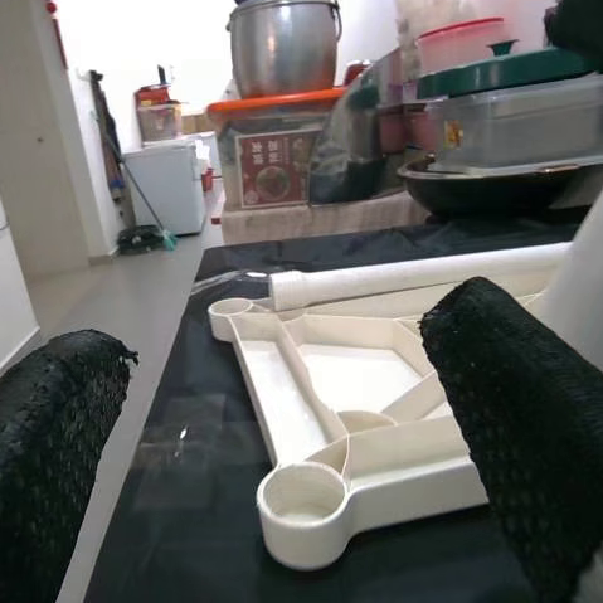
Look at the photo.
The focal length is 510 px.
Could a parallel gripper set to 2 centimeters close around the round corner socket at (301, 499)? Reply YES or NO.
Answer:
NO
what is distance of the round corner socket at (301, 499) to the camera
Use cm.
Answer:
around 30.8 centimeters
